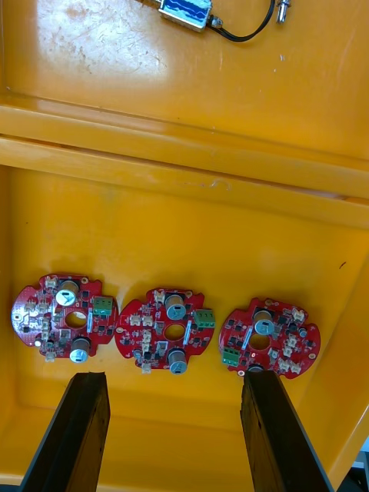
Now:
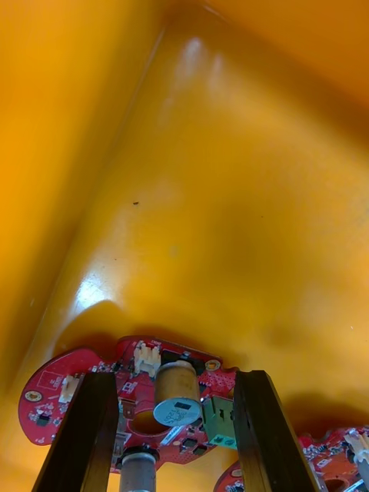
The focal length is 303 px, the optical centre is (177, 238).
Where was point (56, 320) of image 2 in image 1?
[18, 283]
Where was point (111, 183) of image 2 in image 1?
[14, 219]
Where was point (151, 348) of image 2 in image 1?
[52, 279]
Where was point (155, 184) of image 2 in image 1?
[29, 214]
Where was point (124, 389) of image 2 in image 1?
[53, 303]
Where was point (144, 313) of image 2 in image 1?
[51, 267]
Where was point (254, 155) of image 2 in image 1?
[57, 193]
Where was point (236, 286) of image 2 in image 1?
[79, 243]
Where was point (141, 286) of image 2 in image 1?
[44, 255]
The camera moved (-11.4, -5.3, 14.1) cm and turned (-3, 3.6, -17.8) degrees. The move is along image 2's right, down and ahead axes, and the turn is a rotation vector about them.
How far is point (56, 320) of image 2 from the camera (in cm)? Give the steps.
Same point in image 1: (18, 283)
Lens distortion: small
Corrected for the turn = (18, 283) rotated by (3, -3.6, 17.8) degrees = (-10, 213)
Shift in y = 213 − 320 = -107 px
Pixels from centre = 213 − 238 = -25 px
Depth = (focal length × move down − pixels from centre × move ahead) / shift = (303 × (-5.3) − (-25) × 14.1) / (-107) = (-1605.9 − (-352.5)) / (-107) = -1253.4 / (-107) = 11.7 cm
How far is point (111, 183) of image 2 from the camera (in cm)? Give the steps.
Same point in image 1: (14, 219)
Lens distortion: small
Corrected for the turn = (14, 219) rotated by (3, -3.6, 17.8) degrees = (4, 148)
Shift in x = 4 − 111 = -107 px
Pixels from centre = 4 − 177 = -173 px
Depth = (focal length × move right − pixels from centre × move ahead) / shift = (303 × (-11.4) − (-173) × 14.1) / (-107) = (-3454.2 − (-2439.3)) / (-107) = -1014.9 / (-107) = 9.5 cm
